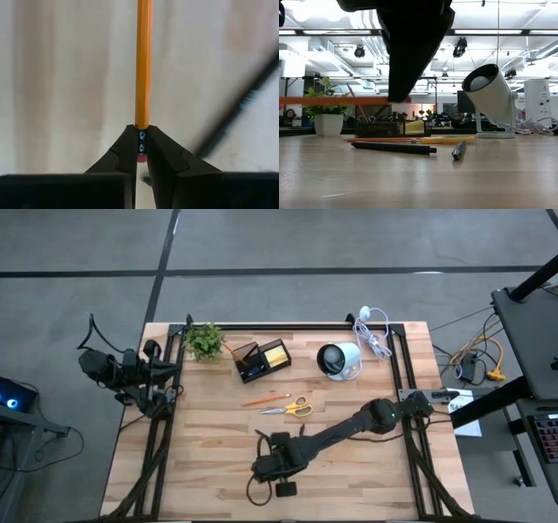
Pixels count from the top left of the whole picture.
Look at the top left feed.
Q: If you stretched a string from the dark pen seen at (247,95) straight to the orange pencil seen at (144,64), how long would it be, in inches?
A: Approximately 4.5 inches.
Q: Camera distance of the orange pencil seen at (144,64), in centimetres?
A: Approximately 10.1 centimetres.
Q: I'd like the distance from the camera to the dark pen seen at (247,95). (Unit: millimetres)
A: Approximately 169 millimetres.
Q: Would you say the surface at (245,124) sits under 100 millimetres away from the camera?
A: No.
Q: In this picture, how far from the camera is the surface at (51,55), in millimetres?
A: Approximately 148 millimetres.
